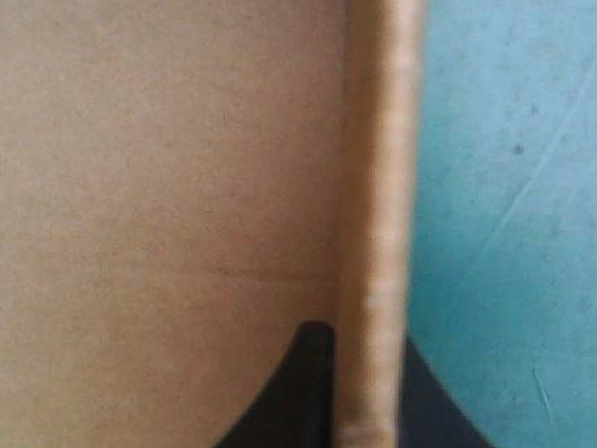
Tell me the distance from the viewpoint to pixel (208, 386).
166mm

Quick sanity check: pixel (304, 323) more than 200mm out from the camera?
no

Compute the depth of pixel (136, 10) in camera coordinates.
151mm

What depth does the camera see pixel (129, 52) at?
152mm

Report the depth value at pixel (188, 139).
153mm

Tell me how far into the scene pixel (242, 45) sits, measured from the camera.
148mm

